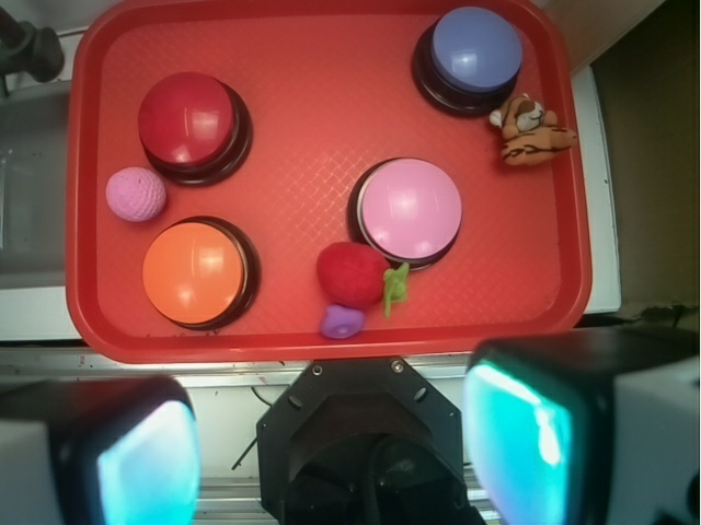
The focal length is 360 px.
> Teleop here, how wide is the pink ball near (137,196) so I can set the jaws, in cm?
4.1 centimeters
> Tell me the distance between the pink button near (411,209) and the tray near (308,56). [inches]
6.2 inches
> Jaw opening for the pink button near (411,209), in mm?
76 millimeters
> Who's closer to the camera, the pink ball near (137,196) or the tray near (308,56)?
the pink ball
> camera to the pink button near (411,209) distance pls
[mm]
250 millimeters
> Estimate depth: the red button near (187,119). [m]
0.247 meters
